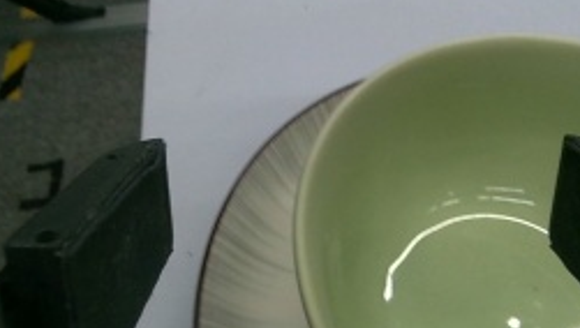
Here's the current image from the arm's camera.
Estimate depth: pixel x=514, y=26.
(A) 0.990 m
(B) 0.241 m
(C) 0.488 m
(B)
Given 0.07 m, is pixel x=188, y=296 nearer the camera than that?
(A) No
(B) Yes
(A)
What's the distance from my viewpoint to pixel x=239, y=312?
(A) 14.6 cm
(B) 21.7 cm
(A)
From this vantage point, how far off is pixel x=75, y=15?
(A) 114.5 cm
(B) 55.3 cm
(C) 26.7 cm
(A)
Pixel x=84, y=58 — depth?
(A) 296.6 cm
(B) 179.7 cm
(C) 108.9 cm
(C)
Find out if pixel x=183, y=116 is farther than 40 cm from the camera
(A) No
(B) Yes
(A)
